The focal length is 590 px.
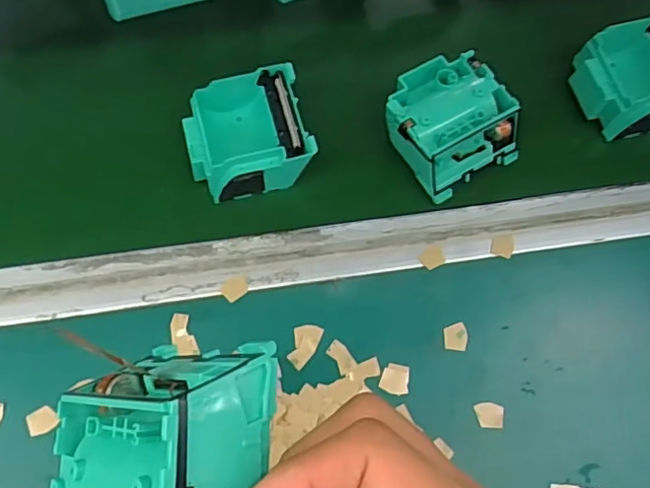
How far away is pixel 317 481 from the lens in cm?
16.1

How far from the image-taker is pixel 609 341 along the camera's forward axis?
1.177ft

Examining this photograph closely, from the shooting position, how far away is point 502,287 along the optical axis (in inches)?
14.85

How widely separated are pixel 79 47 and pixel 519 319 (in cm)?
37.0

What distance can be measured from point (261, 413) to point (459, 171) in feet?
0.85

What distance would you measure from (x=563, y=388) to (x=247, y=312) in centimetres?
19.8

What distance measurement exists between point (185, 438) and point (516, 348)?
0.840 ft

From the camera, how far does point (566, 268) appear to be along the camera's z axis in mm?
380

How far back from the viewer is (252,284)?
0.37 m

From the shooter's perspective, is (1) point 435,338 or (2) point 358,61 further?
(2) point 358,61

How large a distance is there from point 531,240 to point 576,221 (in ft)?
0.12

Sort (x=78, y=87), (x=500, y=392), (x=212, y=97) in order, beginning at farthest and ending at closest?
(x=78, y=87) > (x=212, y=97) > (x=500, y=392)

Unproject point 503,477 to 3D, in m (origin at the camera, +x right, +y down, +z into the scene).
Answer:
(0.103, 0.134, 0.337)

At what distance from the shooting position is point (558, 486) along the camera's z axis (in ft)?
1.09

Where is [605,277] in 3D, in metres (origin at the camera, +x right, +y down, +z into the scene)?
(0.181, 0.022, 0.379)

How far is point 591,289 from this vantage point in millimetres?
373

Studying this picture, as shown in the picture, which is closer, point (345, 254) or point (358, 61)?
point (345, 254)

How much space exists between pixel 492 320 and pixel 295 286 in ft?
0.41

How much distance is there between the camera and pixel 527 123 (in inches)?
17.02

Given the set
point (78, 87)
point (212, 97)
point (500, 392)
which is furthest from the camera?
point (78, 87)

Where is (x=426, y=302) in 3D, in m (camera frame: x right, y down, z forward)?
(0.064, 0.037, 0.370)

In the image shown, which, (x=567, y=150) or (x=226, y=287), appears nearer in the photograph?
(x=226, y=287)

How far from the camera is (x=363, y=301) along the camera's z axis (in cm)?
37.0
